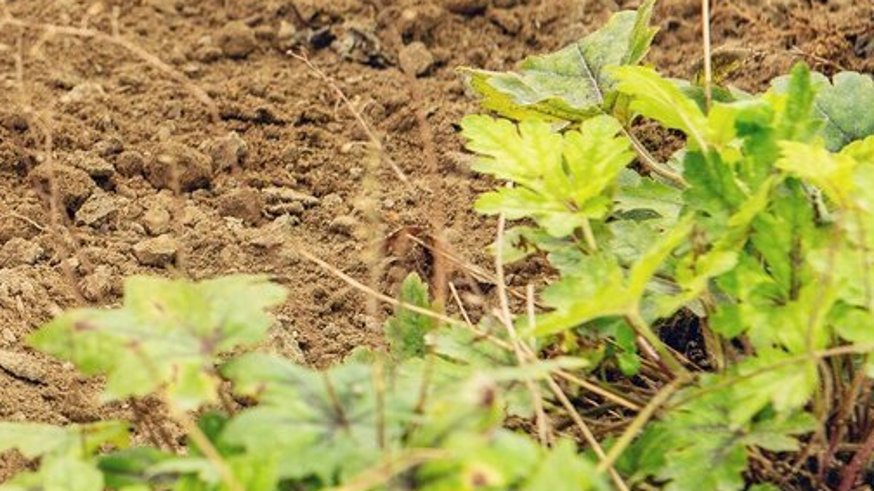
From the image, estimate how long the green leaf at 165,335 really is. Report lengths in cm. -> Roughly 7.2 centimetres.
